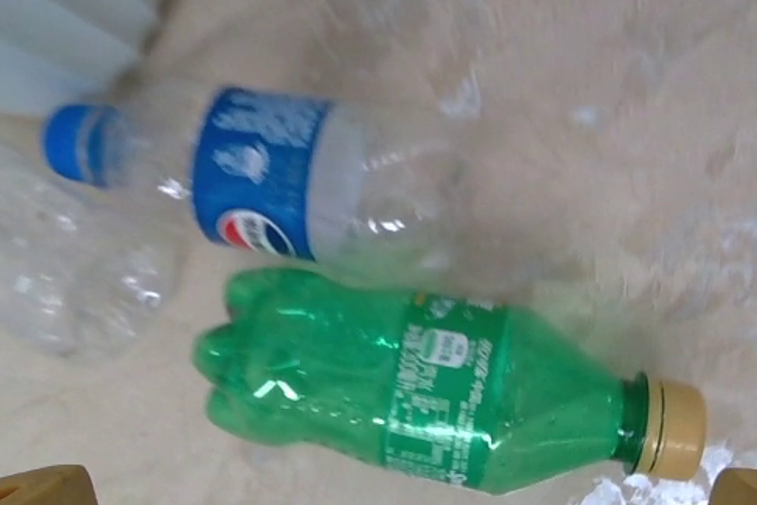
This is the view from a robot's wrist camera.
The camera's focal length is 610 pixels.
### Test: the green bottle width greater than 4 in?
Nope.

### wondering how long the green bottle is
6.2 in.

